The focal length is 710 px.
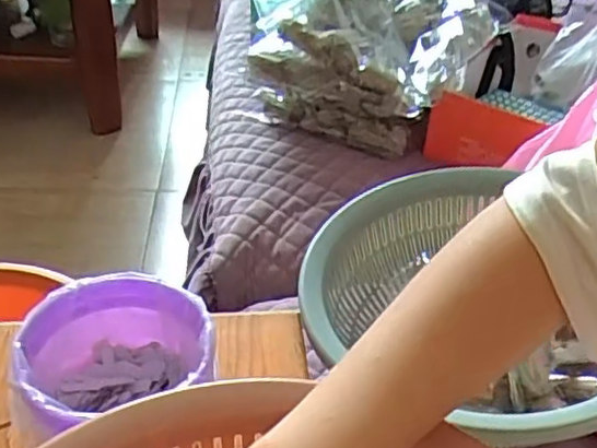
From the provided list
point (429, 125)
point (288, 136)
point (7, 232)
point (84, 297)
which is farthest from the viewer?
point (7, 232)

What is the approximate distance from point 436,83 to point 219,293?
339 millimetres

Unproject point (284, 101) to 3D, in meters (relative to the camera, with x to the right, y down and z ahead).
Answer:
(-0.017, -0.160, 0.943)

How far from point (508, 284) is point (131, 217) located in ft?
4.505

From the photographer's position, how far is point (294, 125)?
3.109 ft

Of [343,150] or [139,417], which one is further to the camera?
[343,150]

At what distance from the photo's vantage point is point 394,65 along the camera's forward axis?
862 millimetres

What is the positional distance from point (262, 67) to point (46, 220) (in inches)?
30.70

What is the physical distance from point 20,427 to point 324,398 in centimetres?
18.8

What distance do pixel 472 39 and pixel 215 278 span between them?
0.427 meters

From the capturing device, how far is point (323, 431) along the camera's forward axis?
10.62 inches

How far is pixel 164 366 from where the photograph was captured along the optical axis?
460mm

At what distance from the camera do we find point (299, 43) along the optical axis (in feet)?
2.838

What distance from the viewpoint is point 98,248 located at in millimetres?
1528

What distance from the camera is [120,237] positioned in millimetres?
1567

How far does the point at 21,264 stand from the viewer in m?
0.835

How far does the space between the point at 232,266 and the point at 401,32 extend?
1.219 ft

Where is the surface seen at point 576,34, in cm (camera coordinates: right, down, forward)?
(32.9, -22.4, 84.8)

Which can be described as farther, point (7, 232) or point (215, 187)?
point (7, 232)

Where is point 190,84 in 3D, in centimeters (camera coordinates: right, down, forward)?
(-27.7, -35.7, 187.1)

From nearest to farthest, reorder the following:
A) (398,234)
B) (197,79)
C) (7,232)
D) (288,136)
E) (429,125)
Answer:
(398,234) → (429,125) → (288,136) → (7,232) → (197,79)

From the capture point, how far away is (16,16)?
1.803m
